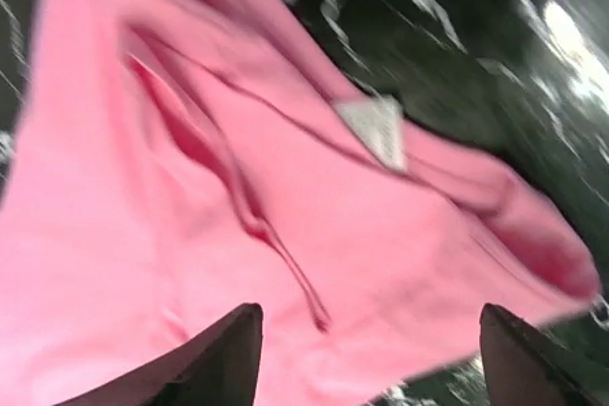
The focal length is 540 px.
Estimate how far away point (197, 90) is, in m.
0.216
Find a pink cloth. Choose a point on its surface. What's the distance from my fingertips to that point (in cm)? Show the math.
Where the fingertips would meet: at (369, 316), depth ≈ 14.9 cm
Pink cloth: at (189, 182), depth ≈ 24.6 cm
Forward = object depth − fingertip depth = 24.6 − 14.9 = 9.7 cm
Right of the fingertips ≈ -8.4 cm
Down from the fingertips ≈ -4.9 cm
Distance = √(forward² + right² + down²) = √(9.7² + (-8.4)² + (-4.9)²) = 13.7 cm
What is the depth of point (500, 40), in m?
0.195
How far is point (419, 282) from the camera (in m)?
0.263
